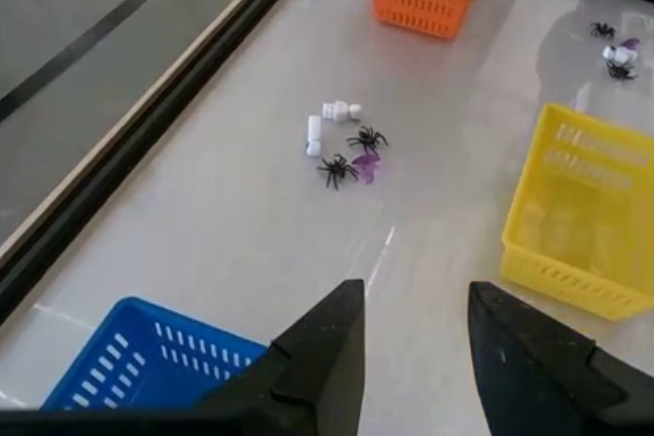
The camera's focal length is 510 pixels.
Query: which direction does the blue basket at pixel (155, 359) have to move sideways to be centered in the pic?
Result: right
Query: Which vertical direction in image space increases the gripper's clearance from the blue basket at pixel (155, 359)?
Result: up
